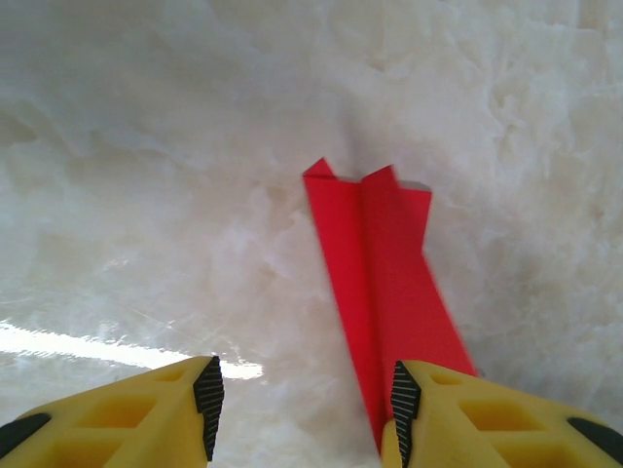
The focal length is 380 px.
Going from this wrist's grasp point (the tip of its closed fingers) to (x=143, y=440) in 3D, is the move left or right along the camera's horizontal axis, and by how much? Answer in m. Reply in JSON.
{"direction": "left", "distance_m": 0.025}

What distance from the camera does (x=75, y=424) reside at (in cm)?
6.2

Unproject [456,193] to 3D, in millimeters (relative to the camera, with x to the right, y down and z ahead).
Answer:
(87, -25, 219)

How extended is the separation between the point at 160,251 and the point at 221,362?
62mm

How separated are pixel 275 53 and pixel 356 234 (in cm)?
9.0

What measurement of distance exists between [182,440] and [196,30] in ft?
0.441

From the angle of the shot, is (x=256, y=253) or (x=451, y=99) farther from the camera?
(x=451, y=99)

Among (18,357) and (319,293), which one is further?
(319,293)

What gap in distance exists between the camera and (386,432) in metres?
0.209

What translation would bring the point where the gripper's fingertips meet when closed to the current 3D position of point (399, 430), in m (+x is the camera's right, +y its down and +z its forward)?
(0.021, 0.011, -0.005)

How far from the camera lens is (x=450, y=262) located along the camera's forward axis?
232mm

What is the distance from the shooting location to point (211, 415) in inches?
3.42

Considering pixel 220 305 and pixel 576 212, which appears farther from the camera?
pixel 576 212

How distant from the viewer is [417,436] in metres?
0.077

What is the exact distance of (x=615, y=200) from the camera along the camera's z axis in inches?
11.77

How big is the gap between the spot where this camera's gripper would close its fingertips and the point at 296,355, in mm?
108

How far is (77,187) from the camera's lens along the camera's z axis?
136 millimetres

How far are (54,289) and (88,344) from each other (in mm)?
27

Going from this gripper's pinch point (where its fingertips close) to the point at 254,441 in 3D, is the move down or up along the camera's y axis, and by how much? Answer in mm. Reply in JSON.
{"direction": "down", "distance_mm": 73}

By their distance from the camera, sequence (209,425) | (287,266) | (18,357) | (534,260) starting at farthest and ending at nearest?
1. (534,260)
2. (287,266)
3. (18,357)
4. (209,425)

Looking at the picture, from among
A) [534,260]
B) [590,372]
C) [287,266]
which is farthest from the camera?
[590,372]

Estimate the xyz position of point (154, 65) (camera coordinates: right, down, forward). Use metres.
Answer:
(-0.054, -0.062, 0.137)

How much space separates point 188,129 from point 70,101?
1.56 inches

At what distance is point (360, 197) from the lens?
7.33 inches

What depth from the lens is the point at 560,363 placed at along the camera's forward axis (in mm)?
327

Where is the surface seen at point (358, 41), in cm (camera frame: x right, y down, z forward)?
(2.4, -8.7, 16.9)

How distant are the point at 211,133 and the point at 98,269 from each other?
0.069m
